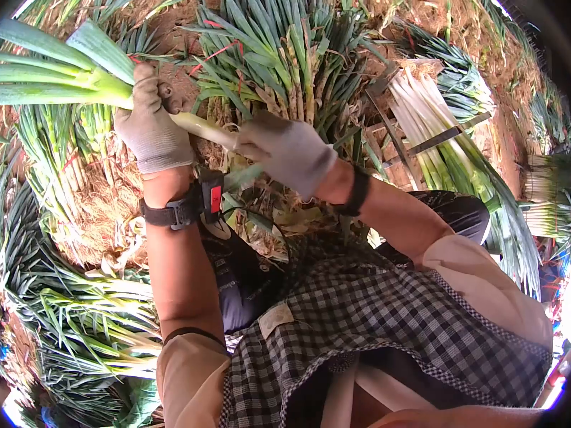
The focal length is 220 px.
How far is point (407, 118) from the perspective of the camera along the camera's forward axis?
591 mm

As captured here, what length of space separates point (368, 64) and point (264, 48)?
2.043 ft

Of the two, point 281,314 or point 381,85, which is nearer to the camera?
point 281,314

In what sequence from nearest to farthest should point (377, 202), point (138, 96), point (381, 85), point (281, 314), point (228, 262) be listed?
point (138, 96) < point (281, 314) < point (377, 202) < point (228, 262) < point (381, 85)

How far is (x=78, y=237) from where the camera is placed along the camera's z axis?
1.789 feet

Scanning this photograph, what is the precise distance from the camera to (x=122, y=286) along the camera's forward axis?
25.61 inches

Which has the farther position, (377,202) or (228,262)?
(228,262)

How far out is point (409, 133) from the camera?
616mm

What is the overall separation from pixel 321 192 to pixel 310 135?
68 mm

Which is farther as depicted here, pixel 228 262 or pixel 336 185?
pixel 228 262

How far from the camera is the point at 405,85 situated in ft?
1.780

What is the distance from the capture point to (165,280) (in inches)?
9.33

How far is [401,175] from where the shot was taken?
867mm

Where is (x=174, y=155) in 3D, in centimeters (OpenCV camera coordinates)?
(-11.5, -6.1, 20.2)

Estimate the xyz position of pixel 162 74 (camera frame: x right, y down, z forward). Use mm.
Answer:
(-548, -635, 726)

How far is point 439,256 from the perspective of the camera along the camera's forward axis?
225 mm

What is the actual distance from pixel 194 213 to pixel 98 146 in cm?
68.7

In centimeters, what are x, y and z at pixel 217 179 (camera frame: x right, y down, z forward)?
(-8.3, -4.2, 25.9)

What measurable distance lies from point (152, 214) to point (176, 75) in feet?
2.777

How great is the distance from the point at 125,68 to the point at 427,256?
42.3 centimetres

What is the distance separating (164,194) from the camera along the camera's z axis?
0.210 m

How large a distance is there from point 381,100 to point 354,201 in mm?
580

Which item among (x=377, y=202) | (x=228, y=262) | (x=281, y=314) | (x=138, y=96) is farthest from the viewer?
(x=228, y=262)
